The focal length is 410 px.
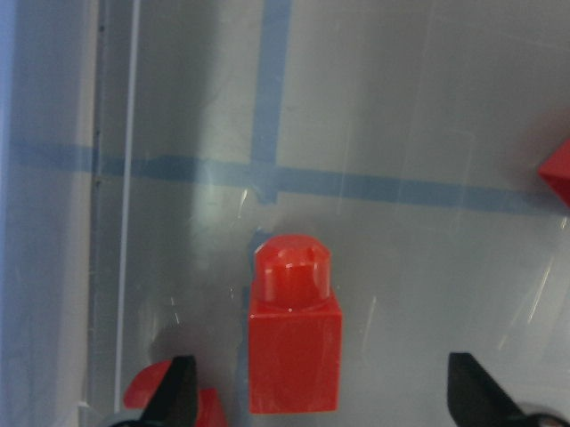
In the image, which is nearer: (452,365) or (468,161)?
(452,365)

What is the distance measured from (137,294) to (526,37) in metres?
0.178

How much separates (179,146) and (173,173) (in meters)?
0.011

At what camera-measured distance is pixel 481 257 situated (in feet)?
0.561

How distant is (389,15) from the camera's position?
14.7 cm

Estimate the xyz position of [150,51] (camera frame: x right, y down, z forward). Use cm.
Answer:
(-4.8, -5.8, 14.5)

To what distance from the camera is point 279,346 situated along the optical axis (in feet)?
0.434

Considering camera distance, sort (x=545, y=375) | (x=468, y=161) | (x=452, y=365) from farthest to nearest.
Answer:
(x=545, y=375), (x=468, y=161), (x=452, y=365)

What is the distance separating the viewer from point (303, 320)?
13.1cm

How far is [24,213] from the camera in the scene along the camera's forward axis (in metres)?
0.133

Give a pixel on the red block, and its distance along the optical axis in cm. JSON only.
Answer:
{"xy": [294, 357], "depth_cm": 13.3}

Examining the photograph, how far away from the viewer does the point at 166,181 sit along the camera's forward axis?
0.156m

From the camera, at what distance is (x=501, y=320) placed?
0.178 m

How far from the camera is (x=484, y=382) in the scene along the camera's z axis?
0.122 metres

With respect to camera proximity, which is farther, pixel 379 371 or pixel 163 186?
pixel 379 371

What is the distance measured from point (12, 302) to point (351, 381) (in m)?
0.134

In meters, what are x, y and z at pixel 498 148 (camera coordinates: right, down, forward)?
(0.082, -0.026, 0.161)

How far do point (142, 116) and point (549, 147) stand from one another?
0.513 feet
